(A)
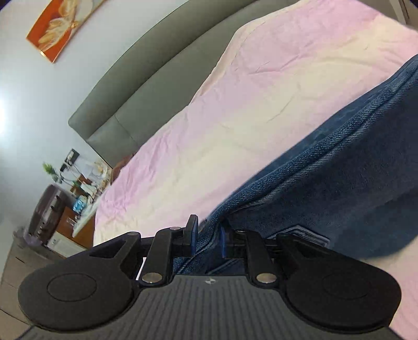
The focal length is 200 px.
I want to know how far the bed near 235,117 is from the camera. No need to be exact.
61cm
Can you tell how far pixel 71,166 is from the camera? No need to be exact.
132cm
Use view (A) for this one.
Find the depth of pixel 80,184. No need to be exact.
139cm
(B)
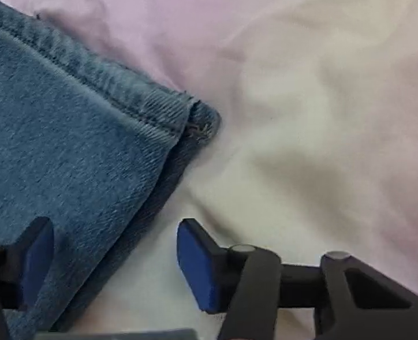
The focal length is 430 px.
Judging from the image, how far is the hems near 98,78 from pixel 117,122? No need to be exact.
3cm
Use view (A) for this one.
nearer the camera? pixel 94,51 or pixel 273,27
pixel 273,27
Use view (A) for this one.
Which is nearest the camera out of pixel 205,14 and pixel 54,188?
pixel 205,14
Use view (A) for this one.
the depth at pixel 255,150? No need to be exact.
48cm
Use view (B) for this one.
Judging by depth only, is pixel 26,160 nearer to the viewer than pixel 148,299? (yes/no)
no
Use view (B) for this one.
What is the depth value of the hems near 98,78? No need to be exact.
19cm
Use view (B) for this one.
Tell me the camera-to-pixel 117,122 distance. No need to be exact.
18cm
